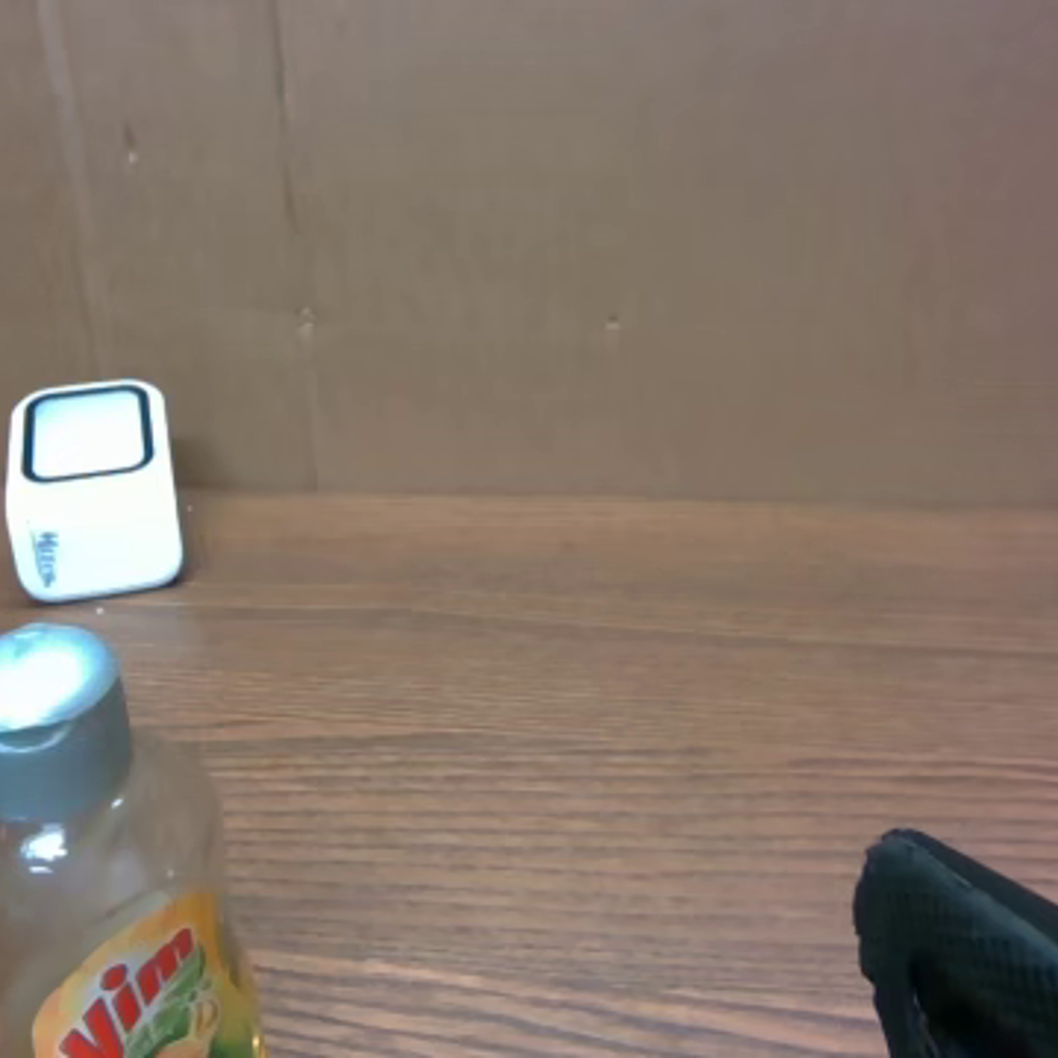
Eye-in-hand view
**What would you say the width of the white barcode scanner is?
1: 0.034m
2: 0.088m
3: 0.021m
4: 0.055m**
2

